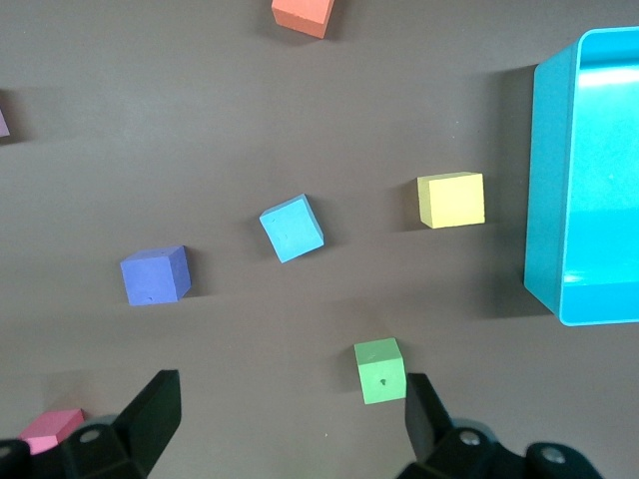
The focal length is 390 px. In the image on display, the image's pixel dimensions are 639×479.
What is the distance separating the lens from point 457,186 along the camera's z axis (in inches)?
17.72

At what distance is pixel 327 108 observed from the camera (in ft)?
1.61

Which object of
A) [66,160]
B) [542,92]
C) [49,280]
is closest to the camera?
[542,92]

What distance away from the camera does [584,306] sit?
48.2 centimetres

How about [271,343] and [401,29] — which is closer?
[401,29]

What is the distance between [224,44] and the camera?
0.47m

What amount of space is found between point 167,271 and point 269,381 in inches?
8.97

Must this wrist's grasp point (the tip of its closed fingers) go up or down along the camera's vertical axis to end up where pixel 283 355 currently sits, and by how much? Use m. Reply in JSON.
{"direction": "down", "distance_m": 0.108}

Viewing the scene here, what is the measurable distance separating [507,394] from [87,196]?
664 mm

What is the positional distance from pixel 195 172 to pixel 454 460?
1.578ft

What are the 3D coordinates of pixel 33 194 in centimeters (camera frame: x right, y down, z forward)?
(-38.9, -6.3, 51.6)

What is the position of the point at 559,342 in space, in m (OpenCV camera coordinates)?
(0.347, 0.149, 0.559)

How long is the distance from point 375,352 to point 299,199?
23.6cm

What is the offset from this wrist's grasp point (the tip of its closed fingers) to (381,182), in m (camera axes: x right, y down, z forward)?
(0.090, -0.138, 0.347)

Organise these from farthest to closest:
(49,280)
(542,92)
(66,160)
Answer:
(49,280), (66,160), (542,92)

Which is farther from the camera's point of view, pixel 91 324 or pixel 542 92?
pixel 91 324

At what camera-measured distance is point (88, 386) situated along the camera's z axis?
0.57 meters

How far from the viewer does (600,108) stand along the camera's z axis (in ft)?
1.60

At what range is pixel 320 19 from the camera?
0.42 m

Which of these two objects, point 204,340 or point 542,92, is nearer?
point 542,92

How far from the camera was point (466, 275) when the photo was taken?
0.54 meters

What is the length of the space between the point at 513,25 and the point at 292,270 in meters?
0.42

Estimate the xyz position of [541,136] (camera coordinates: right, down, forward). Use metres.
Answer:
(0.271, -0.129, 0.473)

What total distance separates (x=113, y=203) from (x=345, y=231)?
0.32 m

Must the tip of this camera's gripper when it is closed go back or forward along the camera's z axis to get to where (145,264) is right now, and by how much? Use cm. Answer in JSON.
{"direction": "forward", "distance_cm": 30.5}

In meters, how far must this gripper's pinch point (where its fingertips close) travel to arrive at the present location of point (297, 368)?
0.42

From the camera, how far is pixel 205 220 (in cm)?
52.1
